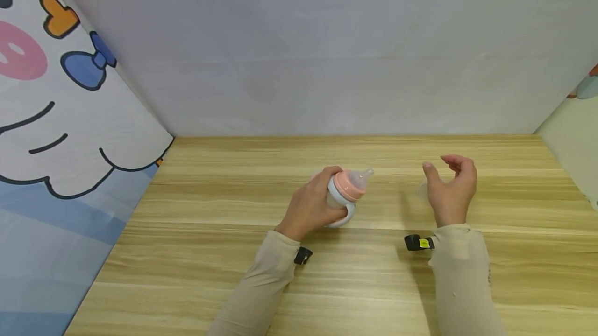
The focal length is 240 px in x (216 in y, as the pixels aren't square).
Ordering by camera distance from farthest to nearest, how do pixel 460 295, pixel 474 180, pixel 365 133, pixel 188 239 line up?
1. pixel 365 133
2. pixel 188 239
3. pixel 474 180
4. pixel 460 295

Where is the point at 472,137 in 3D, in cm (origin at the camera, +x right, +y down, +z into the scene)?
(45.0, -9.3, 63.1)

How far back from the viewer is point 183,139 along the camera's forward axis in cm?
71.0

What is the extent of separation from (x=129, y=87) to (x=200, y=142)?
21.6cm

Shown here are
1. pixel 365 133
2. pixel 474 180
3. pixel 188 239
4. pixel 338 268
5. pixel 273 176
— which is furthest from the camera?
pixel 365 133

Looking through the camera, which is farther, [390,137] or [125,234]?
[390,137]

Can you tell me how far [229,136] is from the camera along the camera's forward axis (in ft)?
2.337

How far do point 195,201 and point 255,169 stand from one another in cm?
16.9

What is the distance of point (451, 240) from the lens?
1.183 ft

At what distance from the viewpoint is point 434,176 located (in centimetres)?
41.2

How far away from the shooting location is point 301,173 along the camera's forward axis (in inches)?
23.77

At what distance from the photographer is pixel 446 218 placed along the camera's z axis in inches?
15.13

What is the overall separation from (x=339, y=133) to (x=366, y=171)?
308 mm

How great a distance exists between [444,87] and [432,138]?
0.500 ft

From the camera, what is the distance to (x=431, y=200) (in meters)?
0.403

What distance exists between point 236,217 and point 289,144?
0.870ft

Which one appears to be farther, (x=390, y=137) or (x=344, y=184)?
(x=390, y=137)

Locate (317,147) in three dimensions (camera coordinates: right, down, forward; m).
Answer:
(0.041, -0.067, 0.659)

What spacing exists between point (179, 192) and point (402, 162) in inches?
22.14

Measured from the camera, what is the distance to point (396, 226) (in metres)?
0.498

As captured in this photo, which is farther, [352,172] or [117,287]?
[117,287]

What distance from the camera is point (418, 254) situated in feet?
1.512

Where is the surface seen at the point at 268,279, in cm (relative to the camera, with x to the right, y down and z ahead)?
(-5.2, 18.2, 35.1)
